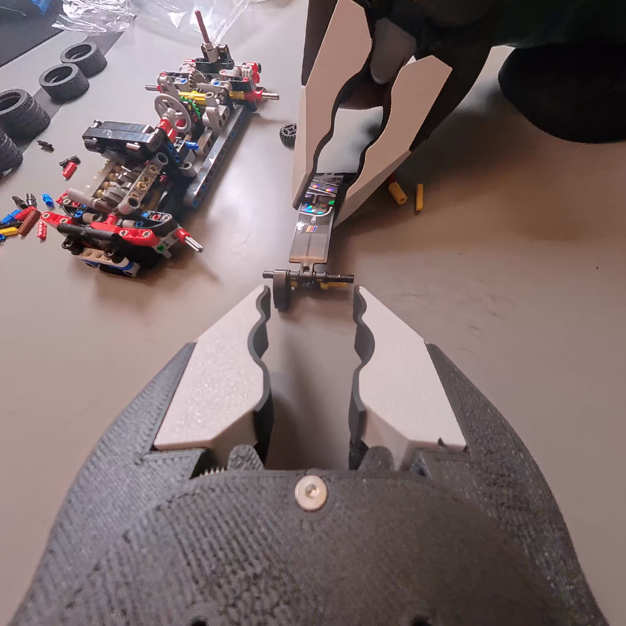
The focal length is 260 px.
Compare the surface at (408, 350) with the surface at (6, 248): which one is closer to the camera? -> surface at (408, 350)
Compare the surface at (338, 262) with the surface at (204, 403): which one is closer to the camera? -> surface at (204, 403)
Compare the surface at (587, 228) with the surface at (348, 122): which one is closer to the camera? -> surface at (587, 228)
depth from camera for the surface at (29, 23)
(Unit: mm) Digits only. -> 324
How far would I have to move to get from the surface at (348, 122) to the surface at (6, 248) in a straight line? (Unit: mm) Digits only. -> 301
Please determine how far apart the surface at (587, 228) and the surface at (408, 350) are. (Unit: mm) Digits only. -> 186
